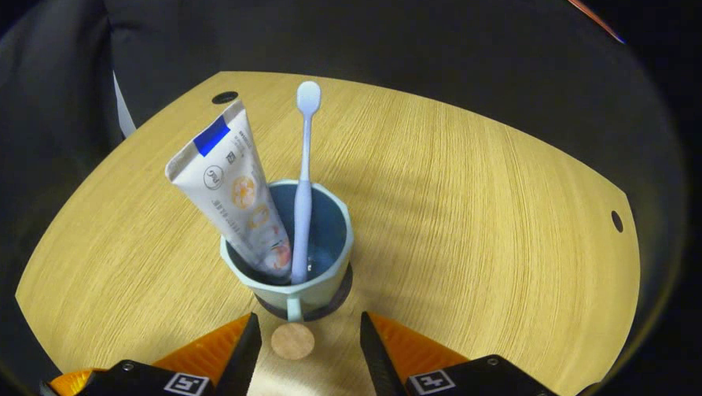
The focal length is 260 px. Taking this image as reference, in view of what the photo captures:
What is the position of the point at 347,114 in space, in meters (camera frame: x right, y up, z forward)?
(-0.001, 0.150, 0.379)

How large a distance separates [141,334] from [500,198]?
0.46 meters

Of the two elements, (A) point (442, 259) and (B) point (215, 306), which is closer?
(B) point (215, 306)

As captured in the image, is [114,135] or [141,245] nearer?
[141,245]

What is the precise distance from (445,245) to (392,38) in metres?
0.40

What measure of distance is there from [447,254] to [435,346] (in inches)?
6.08

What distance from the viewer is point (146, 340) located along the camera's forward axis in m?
0.14

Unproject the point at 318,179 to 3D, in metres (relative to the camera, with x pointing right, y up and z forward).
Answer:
(-0.038, 0.024, 0.294)

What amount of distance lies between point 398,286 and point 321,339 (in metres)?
0.09

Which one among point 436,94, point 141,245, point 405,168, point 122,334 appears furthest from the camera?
point 436,94

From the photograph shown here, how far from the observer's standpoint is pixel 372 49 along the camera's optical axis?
1.287 ft

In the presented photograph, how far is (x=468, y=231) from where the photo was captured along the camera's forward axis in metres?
0.26

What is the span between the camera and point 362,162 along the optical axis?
1.023 ft

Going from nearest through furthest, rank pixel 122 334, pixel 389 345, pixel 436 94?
pixel 389 345, pixel 122 334, pixel 436 94

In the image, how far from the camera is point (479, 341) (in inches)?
7.10

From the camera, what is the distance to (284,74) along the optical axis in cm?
46.4

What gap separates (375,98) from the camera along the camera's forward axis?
0.42 m

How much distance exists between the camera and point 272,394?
14.5 cm

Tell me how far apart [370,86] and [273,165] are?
29.1cm

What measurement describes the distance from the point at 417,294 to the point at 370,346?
4.44 inches

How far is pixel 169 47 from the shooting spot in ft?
1.04

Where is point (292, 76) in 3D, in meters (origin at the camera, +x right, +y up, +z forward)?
(-0.109, 0.285, 0.450)
